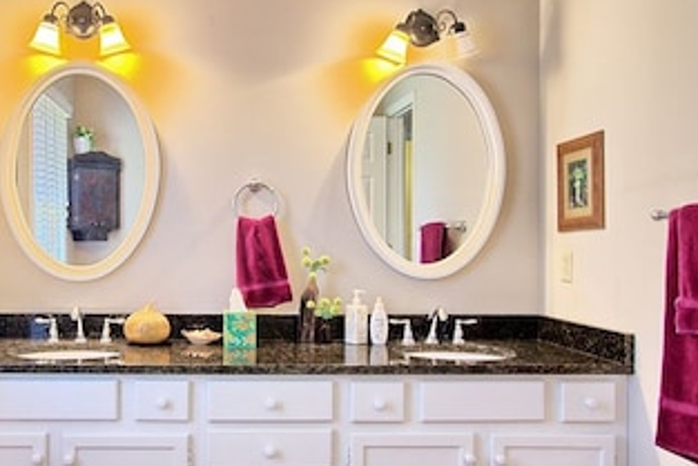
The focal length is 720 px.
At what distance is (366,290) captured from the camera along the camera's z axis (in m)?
2.92

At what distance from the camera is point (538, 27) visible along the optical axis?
3077mm

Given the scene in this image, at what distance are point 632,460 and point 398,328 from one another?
3.05 ft

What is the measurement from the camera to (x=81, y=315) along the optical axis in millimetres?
2694

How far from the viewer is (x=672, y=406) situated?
2.07m

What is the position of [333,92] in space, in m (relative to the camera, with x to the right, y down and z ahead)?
(-0.08, -0.56, 2.93)

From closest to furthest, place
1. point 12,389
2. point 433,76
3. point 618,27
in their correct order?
point 12,389 < point 618,27 < point 433,76

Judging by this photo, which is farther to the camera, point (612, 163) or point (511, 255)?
point (511, 255)

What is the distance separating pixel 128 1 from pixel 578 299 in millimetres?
2070

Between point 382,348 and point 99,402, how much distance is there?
1058 mm

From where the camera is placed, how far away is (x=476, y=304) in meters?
3.00

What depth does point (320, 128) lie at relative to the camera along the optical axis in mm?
2911

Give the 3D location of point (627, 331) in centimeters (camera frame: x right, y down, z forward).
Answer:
(89, 33, 248)

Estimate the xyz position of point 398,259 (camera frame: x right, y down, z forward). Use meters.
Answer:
(0.18, 0.11, 2.93)

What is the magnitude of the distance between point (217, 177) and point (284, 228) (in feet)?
1.11

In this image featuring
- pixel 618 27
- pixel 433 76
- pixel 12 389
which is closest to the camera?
pixel 12 389

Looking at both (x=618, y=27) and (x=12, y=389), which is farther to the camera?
(x=618, y=27)

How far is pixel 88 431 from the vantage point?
7.21 feet

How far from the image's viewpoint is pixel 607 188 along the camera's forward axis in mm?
2584

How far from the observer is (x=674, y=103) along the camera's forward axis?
7.46 ft

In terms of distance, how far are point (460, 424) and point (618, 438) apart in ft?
1.72

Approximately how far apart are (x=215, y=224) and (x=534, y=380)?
4.29 feet

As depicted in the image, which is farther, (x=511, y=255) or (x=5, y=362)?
(x=511, y=255)
